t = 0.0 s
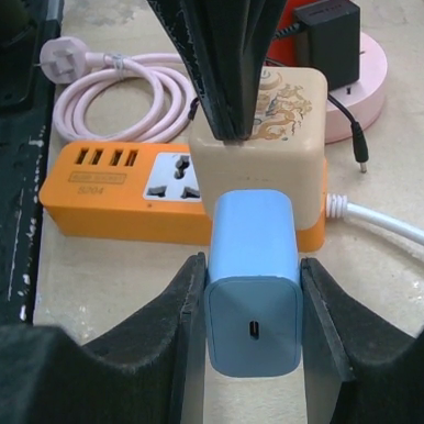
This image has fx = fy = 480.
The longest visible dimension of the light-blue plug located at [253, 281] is 0.057 metres.
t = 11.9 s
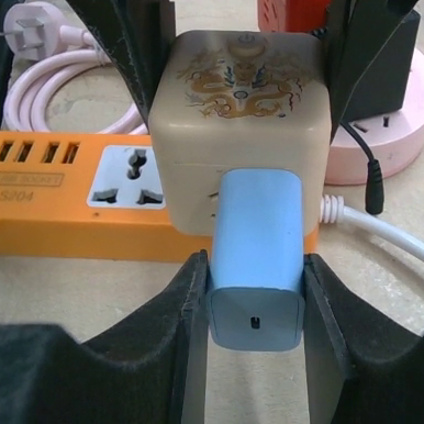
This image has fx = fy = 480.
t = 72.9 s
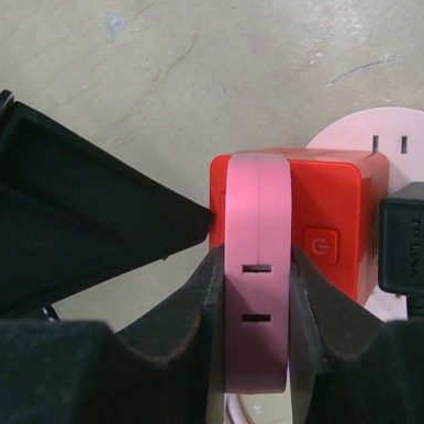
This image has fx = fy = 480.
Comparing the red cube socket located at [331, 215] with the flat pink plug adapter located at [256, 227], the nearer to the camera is the flat pink plug adapter.
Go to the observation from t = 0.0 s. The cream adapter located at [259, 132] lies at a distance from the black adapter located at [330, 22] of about 0.105 metres.
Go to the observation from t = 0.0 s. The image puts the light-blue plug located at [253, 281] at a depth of 0.126 metres.
